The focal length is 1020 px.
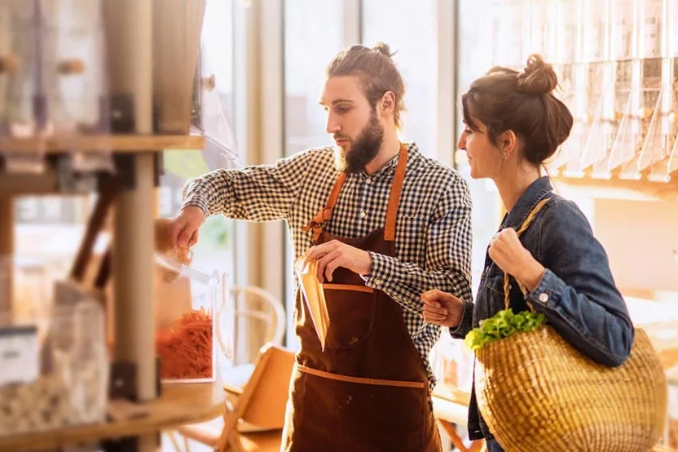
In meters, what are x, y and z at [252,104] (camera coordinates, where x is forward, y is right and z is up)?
(5.89, -0.50, 0.70)

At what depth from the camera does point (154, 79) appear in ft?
5.37

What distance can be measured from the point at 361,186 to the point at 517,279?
0.82 meters

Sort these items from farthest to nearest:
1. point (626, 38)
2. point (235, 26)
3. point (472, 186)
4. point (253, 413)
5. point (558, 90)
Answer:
1. point (235, 26)
2. point (472, 186)
3. point (253, 413)
4. point (626, 38)
5. point (558, 90)

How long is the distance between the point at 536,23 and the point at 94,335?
223 centimetres

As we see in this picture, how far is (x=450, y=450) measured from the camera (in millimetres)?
4786

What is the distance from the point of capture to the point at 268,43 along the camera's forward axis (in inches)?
230

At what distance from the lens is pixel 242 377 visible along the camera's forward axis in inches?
177

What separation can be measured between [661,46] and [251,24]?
3379 mm

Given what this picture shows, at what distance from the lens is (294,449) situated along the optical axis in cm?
283

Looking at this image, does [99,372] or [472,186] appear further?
[472,186]

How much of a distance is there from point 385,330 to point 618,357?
847 mm

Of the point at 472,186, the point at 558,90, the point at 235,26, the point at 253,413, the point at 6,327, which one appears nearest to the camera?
the point at 6,327

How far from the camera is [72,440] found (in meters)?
1.45

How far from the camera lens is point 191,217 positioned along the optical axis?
261 centimetres

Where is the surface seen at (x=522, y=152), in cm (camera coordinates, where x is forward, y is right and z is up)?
(230, 42, 17)

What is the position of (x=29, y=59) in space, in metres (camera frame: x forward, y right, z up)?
(1.39, -0.42, 0.23)

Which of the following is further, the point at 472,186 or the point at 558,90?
the point at 472,186

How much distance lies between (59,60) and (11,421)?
495 mm

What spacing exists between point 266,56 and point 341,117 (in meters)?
3.12

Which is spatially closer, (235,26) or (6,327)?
(6,327)

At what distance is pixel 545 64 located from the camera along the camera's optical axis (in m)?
2.26

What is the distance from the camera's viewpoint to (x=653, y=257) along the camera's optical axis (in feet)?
11.3
